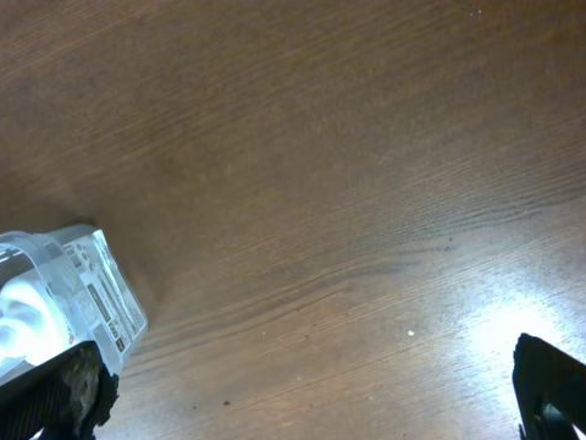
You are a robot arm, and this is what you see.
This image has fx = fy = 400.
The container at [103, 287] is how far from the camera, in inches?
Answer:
~12.0in.
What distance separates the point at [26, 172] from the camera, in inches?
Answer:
~13.1in.
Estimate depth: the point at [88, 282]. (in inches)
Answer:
~11.4in.
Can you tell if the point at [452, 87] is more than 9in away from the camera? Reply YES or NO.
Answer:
YES.
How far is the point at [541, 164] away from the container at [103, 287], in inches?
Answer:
~14.4in.
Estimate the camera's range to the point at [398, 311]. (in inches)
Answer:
~13.9in.
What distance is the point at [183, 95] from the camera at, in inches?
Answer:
~12.6in.
